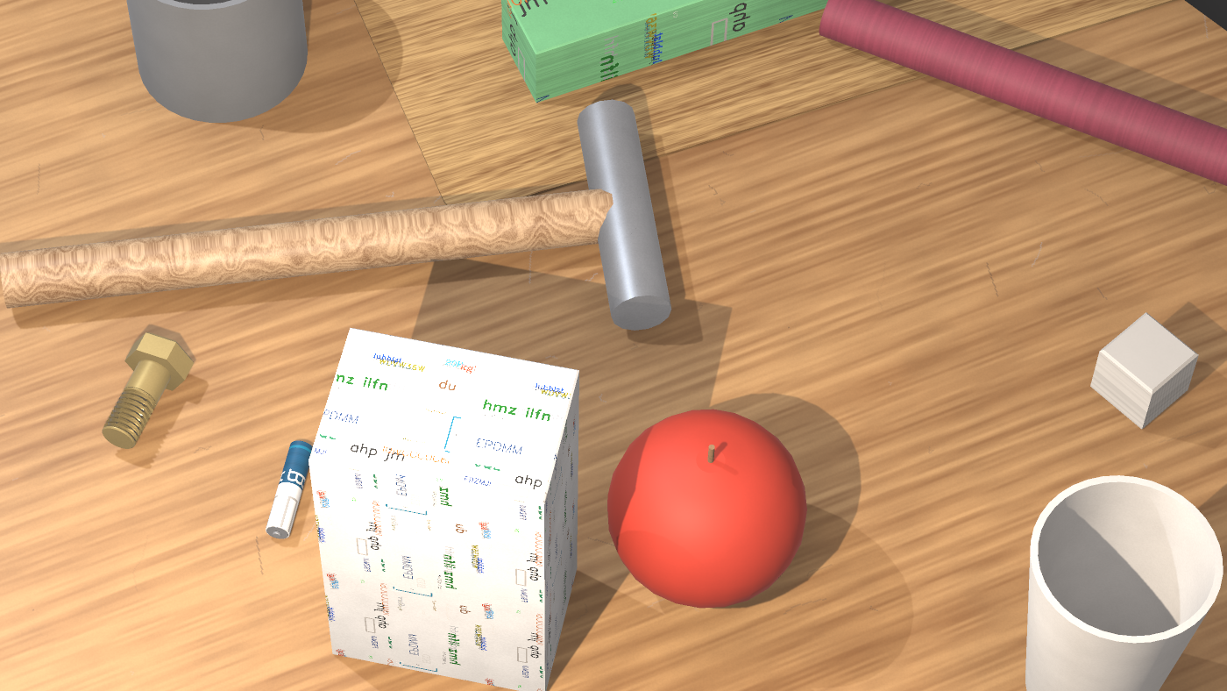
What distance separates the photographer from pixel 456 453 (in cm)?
117.0

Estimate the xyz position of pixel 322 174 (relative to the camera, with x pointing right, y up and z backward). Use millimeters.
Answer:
(-134, 79, -1435)

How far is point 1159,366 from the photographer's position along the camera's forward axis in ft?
4.419

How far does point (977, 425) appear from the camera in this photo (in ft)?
4.477

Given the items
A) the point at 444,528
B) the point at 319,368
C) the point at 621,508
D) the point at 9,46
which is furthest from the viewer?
the point at 9,46

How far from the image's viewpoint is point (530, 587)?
3.981 ft

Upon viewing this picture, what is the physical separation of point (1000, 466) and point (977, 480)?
0.013m

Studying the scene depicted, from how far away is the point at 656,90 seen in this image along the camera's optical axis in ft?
4.802

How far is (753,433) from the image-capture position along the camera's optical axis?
4.191 ft

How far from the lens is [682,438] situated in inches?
50.04

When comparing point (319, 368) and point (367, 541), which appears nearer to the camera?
point (367, 541)

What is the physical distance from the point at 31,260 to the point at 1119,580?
49.3 cm

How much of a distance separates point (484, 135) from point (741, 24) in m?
0.135

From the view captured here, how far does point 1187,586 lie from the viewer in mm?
1240

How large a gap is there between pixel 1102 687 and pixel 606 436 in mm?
254

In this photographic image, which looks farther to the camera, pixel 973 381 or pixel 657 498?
pixel 973 381

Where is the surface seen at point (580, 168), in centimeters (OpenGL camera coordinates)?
(-1.5, 8.2, -143.7)
